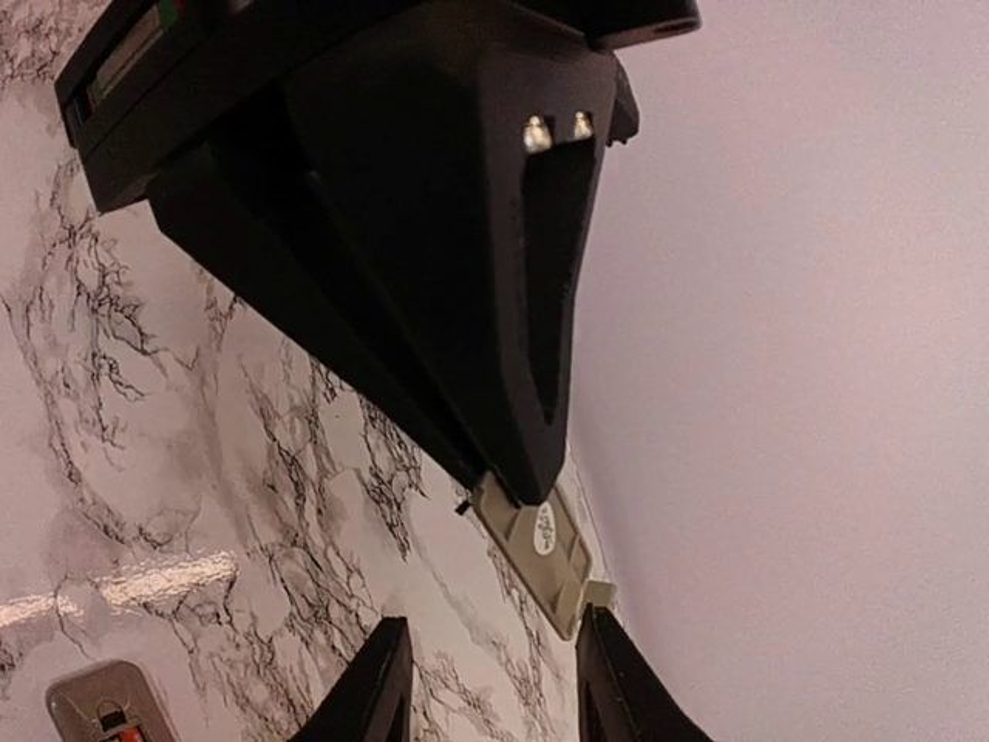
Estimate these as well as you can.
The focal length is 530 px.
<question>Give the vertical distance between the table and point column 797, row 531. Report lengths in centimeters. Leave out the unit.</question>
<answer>23.0</answer>
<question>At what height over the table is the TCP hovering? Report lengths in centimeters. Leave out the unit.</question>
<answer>20.4</answer>
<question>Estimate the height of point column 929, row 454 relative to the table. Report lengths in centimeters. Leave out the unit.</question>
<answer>40.8</answer>
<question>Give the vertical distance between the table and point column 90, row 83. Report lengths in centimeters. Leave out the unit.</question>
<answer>20.7</answer>
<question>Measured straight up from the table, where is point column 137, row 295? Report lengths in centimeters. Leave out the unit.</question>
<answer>0.0</answer>
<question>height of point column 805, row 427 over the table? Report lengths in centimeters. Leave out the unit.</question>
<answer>27.1</answer>
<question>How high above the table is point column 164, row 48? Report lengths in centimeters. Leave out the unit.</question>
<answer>22.6</answer>
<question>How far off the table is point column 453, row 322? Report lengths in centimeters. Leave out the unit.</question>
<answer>23.5</answer>
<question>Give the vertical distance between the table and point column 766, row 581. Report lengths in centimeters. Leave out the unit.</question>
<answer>17.9</answer>
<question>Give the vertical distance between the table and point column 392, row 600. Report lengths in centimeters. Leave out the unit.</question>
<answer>0.0</answer>
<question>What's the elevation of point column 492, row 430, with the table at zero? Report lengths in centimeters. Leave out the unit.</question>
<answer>22.7</answer>
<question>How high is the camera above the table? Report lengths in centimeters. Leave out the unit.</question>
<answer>26.7</answer>
